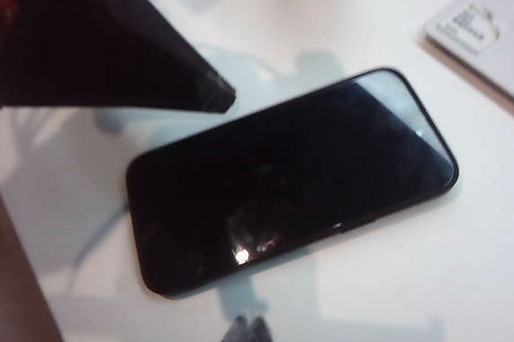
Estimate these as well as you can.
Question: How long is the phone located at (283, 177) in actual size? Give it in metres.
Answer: 0.164 m end to end.

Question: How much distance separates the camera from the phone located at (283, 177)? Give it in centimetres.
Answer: That's 21.1 cm.

